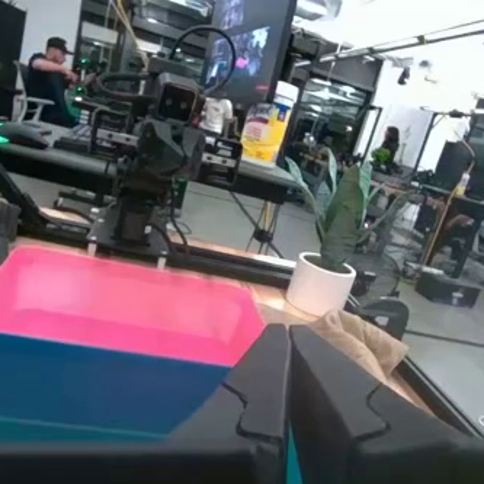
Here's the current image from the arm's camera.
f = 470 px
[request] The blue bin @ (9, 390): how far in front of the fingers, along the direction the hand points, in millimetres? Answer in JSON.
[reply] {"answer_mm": 190}
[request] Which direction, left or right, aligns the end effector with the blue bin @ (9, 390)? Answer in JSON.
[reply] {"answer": "left"}
